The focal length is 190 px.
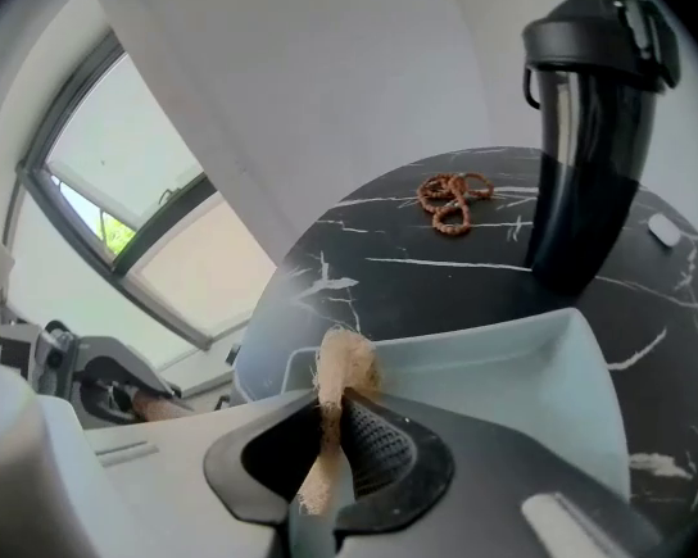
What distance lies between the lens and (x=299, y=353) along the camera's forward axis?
0.453 feet

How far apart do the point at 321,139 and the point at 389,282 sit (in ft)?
1.750

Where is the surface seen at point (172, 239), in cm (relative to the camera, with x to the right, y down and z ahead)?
(-89.6, -22.3, 76.8)

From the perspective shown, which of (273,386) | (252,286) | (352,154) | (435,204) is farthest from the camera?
(252,286)

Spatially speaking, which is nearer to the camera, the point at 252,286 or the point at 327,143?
the point at 327,143

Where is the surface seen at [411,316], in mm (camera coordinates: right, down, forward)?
(56, 33, 169)

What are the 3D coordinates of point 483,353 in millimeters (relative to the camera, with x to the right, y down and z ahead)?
(95, 50, 118)

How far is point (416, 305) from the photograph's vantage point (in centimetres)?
17.4

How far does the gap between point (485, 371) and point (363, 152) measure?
0.655m

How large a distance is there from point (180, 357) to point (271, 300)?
1675 mm

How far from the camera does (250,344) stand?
20.8 cm

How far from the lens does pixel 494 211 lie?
22.5cm

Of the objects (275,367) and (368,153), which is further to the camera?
(368,153)

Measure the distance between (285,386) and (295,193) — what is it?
23.19 inches

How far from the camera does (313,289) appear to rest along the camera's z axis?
0.237 meters

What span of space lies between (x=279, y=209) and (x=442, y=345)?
61.4 centimetres

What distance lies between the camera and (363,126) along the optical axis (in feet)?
1.716

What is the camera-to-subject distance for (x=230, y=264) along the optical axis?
0.958 m

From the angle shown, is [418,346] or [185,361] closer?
[418,346]

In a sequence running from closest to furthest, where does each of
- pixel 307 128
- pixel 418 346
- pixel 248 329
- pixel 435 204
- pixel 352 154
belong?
pixel 418 346
pixel 248 329
pixel 435 204
pixel 307 128
pixel 352 154

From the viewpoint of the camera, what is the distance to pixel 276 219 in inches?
23.92

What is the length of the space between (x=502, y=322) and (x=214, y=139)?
70.8 centimetres

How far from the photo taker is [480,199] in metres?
0.250
